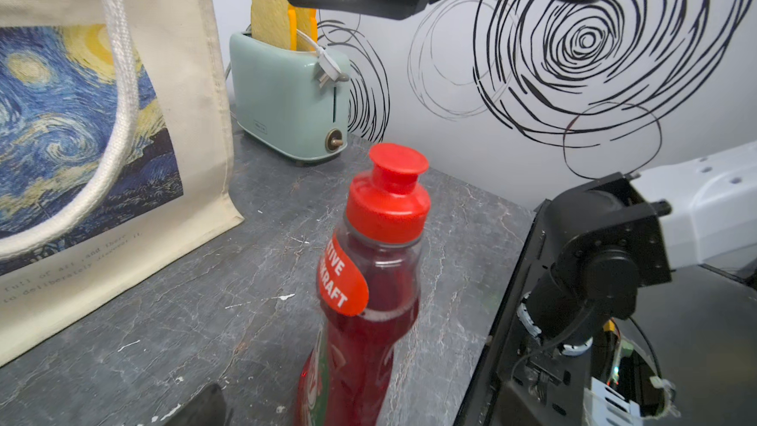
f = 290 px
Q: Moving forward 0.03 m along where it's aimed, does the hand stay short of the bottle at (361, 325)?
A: No.
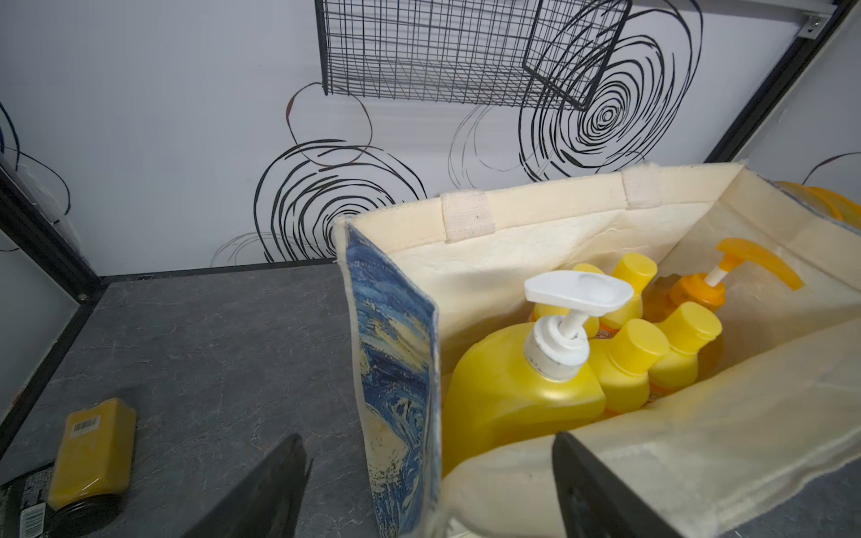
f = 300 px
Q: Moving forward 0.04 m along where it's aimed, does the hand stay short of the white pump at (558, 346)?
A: Yes.
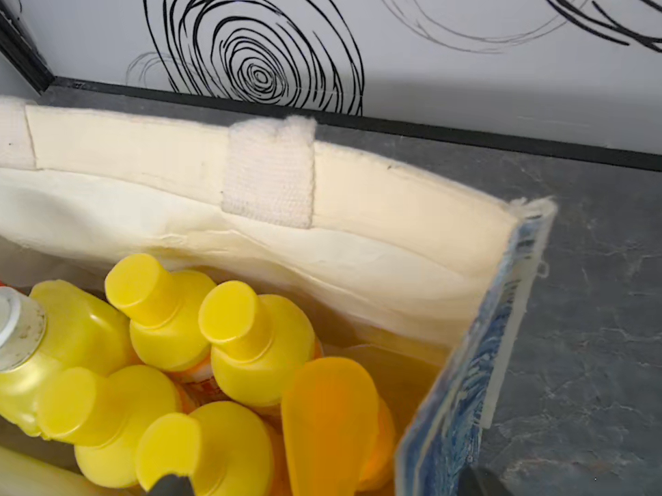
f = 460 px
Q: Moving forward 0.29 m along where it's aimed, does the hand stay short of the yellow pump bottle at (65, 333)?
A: No.
